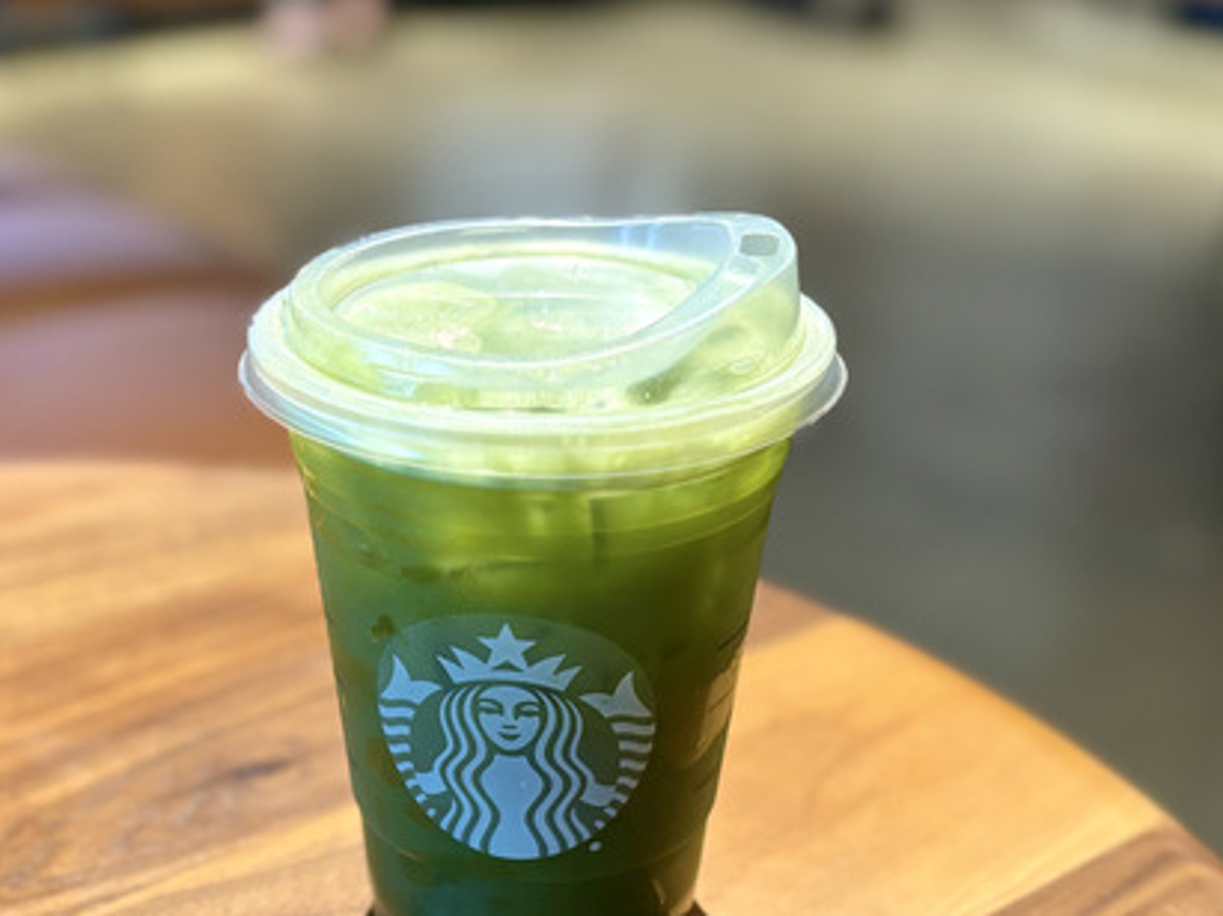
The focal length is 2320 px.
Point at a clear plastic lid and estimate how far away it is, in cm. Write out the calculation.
Pixel: (551, 346)
Endpoints: (242, 364), (831, 340)
Size in pixels = √((831 − 242)² + (364 − 340)²) = 589 px
Actual size ≈ 9.9 cm
Depth = focal length × actual size / size in pixels = 2320 × 9.9 / 589 = 39.0 cm
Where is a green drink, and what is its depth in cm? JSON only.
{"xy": [543, 563], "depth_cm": 38.9}
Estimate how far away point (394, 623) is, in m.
0.40
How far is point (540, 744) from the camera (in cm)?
40.1
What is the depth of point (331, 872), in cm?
47.0
